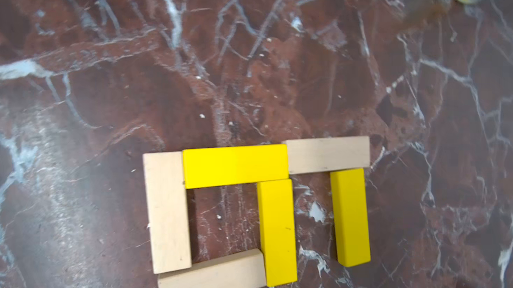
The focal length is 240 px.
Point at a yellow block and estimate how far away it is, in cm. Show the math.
Location: (349, 196)
Edges: (346, 170), (355, 265)
Span in the image = √((355 - 346)² + (265 - 170)²) = 95 px
Actual span ≈ 9.0 cm
Depth = focal length × actual span / span in the image = 240 × 9.0 / 95 = 22.7 cm
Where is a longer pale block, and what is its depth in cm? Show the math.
Location: (163, 165)
Edges: (162, 153), (172, 270)
Span in the image = √((172 - 162)² + (270 - 153)²) = 117 px
Actual span ≈ 8.9 cm
Depth = focal length × actual span / span in the image = 240 × 8.9 / 117 = 18.3 cm
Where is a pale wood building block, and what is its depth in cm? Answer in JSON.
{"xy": [335, 153], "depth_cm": 22.6}
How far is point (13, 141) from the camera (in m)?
0.17
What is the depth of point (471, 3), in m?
0.28
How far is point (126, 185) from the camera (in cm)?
19.4
